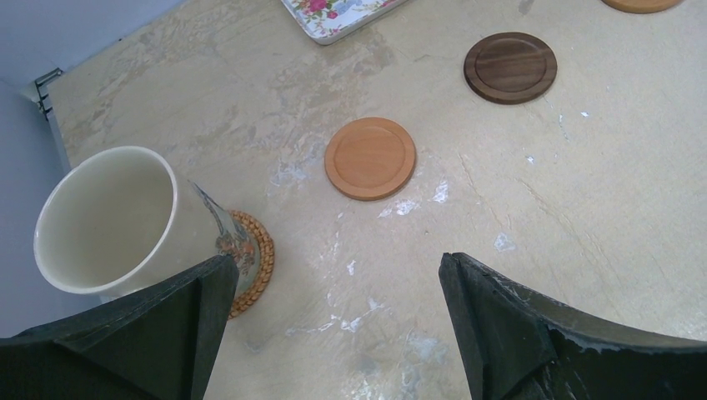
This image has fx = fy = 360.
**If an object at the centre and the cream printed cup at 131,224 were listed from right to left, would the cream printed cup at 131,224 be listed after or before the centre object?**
after

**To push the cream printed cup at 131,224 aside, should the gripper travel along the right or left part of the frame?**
left

